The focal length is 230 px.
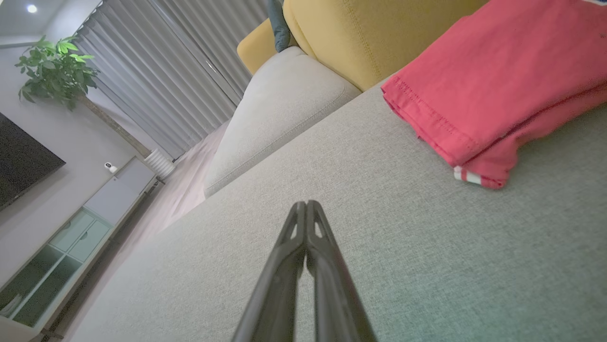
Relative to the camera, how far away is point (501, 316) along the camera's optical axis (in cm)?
11.7

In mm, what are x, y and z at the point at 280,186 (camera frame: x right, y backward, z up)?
(-32, -316, 4)

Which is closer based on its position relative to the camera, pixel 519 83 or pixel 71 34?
pixel 519 83

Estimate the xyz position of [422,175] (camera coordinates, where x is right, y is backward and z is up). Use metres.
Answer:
(0.100, -0.195, 0.012)

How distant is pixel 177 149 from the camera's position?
13.280 ft

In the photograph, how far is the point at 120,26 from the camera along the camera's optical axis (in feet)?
10.006

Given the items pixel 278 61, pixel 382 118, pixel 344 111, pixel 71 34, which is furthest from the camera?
pixel 71 34

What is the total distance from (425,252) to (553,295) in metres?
0.064

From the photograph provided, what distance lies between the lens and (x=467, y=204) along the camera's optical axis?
0.160 metres

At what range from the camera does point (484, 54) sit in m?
0.175

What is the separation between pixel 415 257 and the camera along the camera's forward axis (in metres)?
0.158

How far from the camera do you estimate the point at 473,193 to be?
0.162 meters

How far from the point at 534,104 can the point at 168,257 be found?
0.469m

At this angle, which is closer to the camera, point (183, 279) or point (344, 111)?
point (183, 279)

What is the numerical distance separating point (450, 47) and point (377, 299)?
0.706ft

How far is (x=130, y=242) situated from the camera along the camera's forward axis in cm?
211.9

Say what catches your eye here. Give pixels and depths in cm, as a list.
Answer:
- low pale cabinet (71, 237): 190.7 cm
- leafy plant (57, 71): 255.9 cm

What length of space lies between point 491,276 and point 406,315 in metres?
0.053
